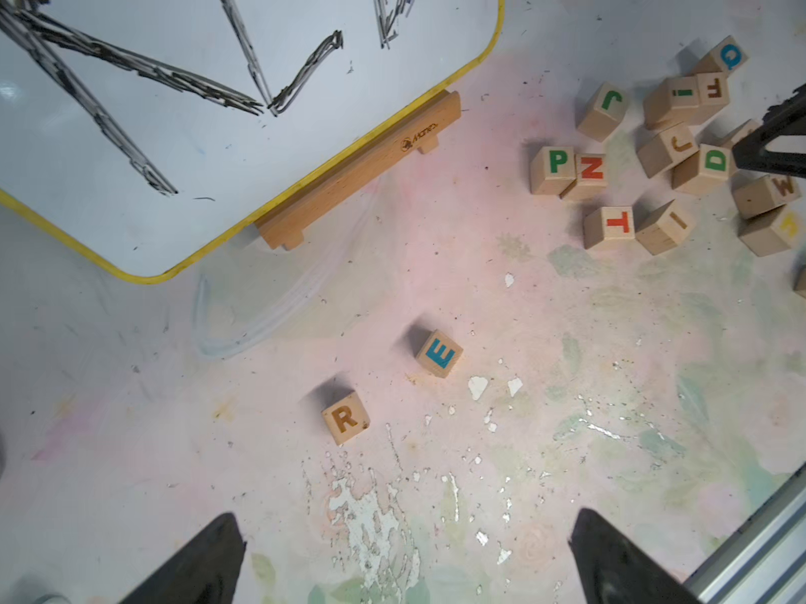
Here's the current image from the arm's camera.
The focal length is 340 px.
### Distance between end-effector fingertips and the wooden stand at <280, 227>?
around 22.4 cm

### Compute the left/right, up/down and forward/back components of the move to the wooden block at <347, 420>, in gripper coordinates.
4.7 cm to the left, 10.4 cm down, 15.1 cm forward

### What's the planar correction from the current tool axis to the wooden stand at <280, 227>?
9.5 cm to the left, 3.2 cm up

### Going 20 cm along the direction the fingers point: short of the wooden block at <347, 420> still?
nope

